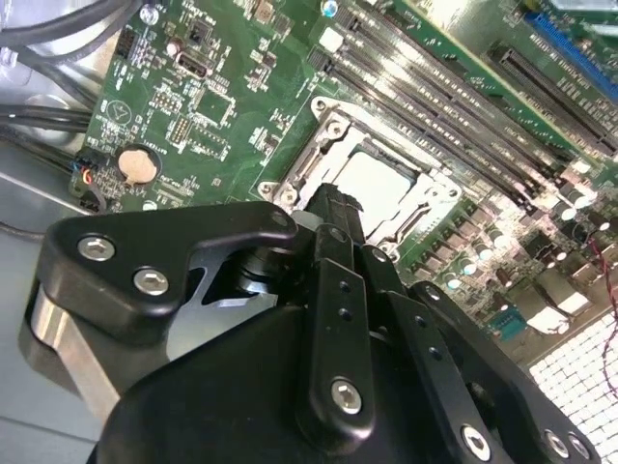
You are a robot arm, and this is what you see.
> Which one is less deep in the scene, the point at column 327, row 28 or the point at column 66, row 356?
The point at column 66, row 356.
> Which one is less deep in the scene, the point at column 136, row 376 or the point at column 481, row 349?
The point at column 136, row 376.
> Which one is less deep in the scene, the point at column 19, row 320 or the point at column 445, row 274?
The point at column 19, row 320.
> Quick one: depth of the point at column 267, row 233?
Approx. 10.2 centimetres.
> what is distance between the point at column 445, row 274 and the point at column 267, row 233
Approx. 19.0 centimetres.
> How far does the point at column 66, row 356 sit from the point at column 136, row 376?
Approx. 1.7 centimetres.
